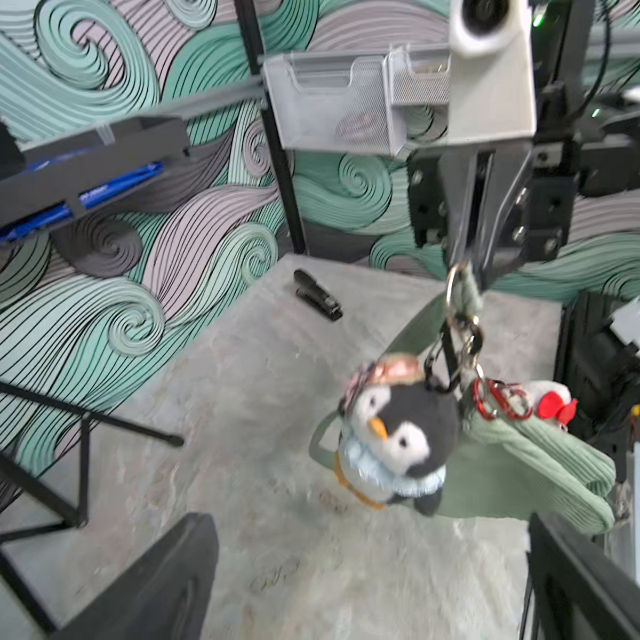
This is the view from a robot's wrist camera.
(1) With depth held fixed, what translation aligns the gripper with the clasp at [465, 337], in inches?
Solution: Right by 1.9 inches and up by 0.1 inches.
(2) What forward advance puts the fingertips level with the clasp at [465, 337], in inches?
Solution: Roughly 3.8 inches.
